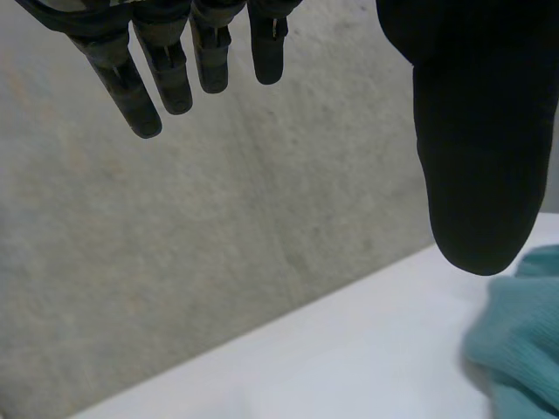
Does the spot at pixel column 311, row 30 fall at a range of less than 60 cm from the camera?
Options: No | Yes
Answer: No
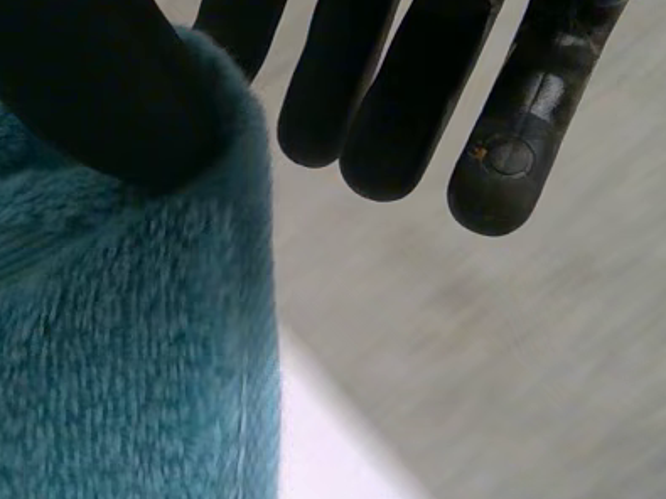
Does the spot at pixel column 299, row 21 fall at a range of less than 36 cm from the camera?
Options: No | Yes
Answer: No
